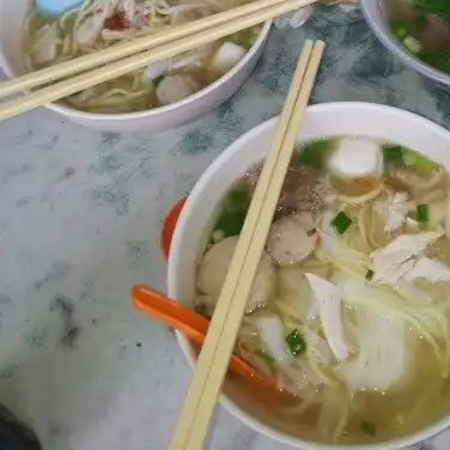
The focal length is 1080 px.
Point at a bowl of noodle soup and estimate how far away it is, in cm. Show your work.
Position in the image: (365, 275)
Edge pixels: (311, 107), (408, 444)
Size in pixels = sqrt((408 - 311)^2 + (444 - 107)^2) = 351 px
Actual size ≈ 18.3 cm
Distance from the camera = focal length * actual size / size in pixels = 1080 * 18.3 / 351 = 56.3 cm
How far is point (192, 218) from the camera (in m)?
0.552
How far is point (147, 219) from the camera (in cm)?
61.3
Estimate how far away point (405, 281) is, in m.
0.572
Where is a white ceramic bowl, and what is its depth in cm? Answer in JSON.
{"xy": [419, 143], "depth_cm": 59.1}
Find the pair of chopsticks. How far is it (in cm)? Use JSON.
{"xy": [233, 291], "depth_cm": 52.4}
